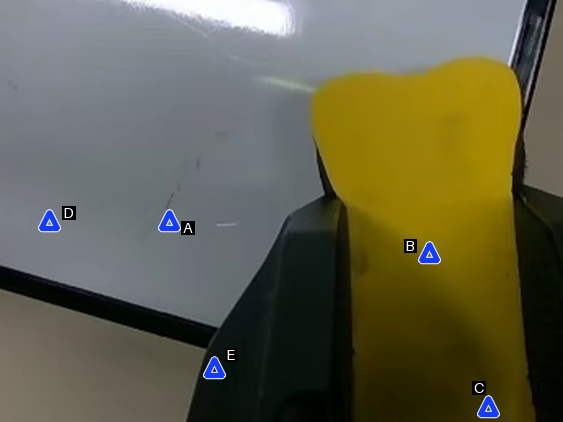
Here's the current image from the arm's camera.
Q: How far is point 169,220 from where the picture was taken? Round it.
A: Approximately 5 inches
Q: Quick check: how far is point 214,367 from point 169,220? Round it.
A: Approximately 2 inches
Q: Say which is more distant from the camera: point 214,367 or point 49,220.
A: Point 49,220
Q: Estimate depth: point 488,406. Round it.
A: Approximately 3 inches
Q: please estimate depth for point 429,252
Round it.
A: Approximately 4 inches
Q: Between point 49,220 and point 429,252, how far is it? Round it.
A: Approximately 3 inches
